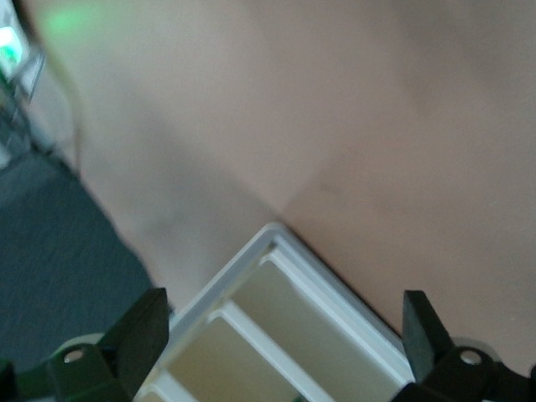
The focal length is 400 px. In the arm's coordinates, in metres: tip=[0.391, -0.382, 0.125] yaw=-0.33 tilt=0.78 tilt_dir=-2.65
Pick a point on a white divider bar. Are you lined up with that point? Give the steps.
White divider bar: at (230, 311)
Going straight down, the gripper lands at: (410, 154)
Gap right in the image: about -0.094 m
Gap up in the image: about -0.133 m
Image right, in the arm's axes = (cos(yaw), sin(yaw)) = (cos(-0.33), sin(-0.33)) = (0.946, -0.324)
Image up, in the arm's axes = (-sin(yaw), cos(yaw)) = (0.324, 0.946)
Move = gap right * image right + gap up * image up = -0.094 * (0.946, -0.324) + (-0.133) * (0.324, 0.946) = (-0.132, -0.095) m
Target = tip + move = (0.391, -0.382) + (-0.132, -0.095) = (0.259, -0.477) m
Distance to move = sqrt((-0.132)^2 + (-0.095)^2) = 0.163 m
Lined up (within 0.02 m)? 0.163 >= 0.02, so no
